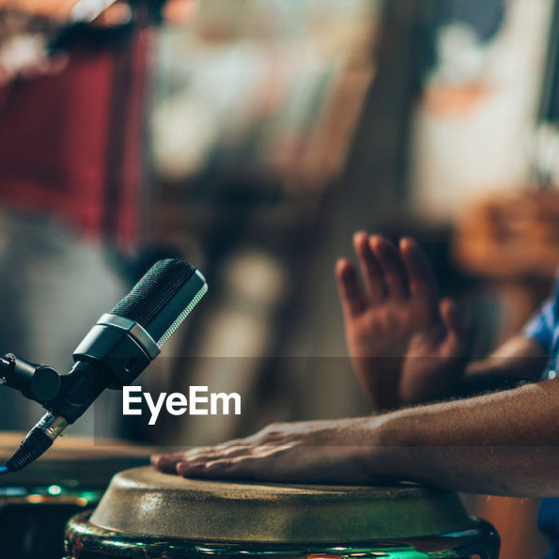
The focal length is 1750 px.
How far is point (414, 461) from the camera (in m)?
1.261
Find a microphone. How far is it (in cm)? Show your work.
Location: (118, 350)
Edge pixels: (10, 468), (191, 266)
Apparent span = sqrt((191 - 10)**2 + (468 - 266)**2) = 271 px
Physical span ~ 18.4 cm
Distance from the camera = focal length * physical span / apparent span = 1750 * 18.4 / 271 = 118.8 cm
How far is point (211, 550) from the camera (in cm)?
121.6
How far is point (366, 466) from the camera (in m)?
1.278
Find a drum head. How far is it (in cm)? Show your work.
Location: (274, 510)
Edge pixels: (98, 506), (470, 518)
Apparent span = sqrt((470 - 98)**2 + (518 - 506)**2) = 372 px
Physical span ~ 26.4 cm
Distance from the camera = focal length * physical span / apparent span = 1750 * 26.4 / 372 = 124.2 cm
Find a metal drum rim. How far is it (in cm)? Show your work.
Location: (278, 551)
Edge pixels: (69, 544), (498, 544)
Apparent span = 498 - 69 = 429 px
Physical span ~ 30.1 cm
Distance from the camera = focal length * physical span / apparent span = 1750 * 30.1 / 429 = 122.8 cm
